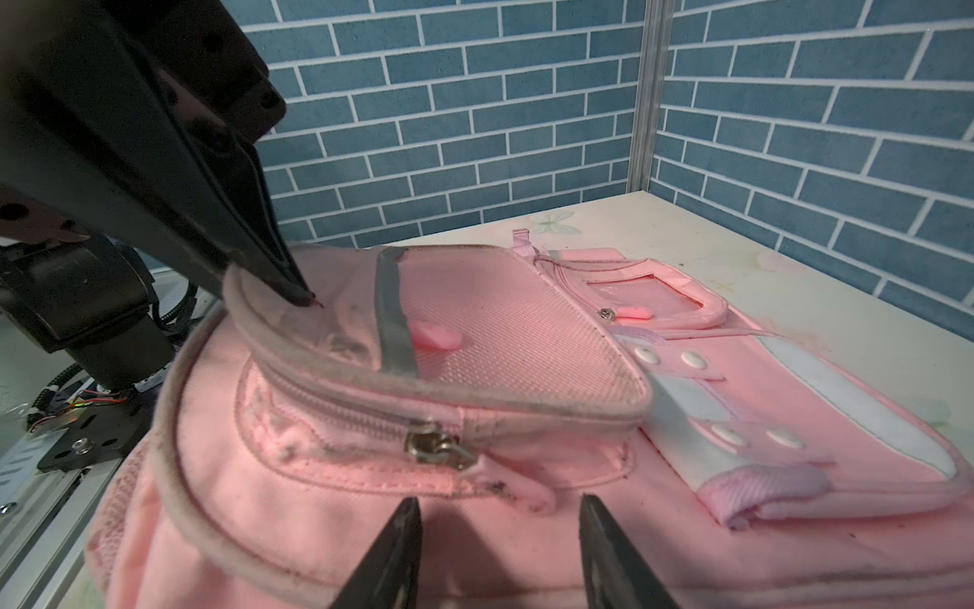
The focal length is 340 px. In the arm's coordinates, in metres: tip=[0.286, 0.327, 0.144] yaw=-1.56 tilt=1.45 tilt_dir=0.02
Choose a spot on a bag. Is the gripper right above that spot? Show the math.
Bag: at (272, 455)
Spot straight below the gripper: (494, 534)
Offset right in the image ≈ -0.063 m
Offset up in the image ≈ 0.013 m
Image right, in the arm's axes = (cos(yaw), sin(yaw)) = (cos(-1.56), sin(-1.56)) = (0.011, -1.000)
Image up, in the arm's axes = (-sin(yaw), cos(yaw)) = (1.000, 0.011)
Move = offset right × image right + offset up × image up = -0.063 × (0.011, -1.000) + 0.013 × (1.000, 0.011) = (0.012, 0.063) m
New position = tip + move = (0.286, 0.327) + (0.012, 0.063) = (0.298, 0.390) m
Distance to move = √(0.012² + 0.063²) = 0.064 m
Lined up (within 0.02 m)? 0.064 ≥ 0.02, so no
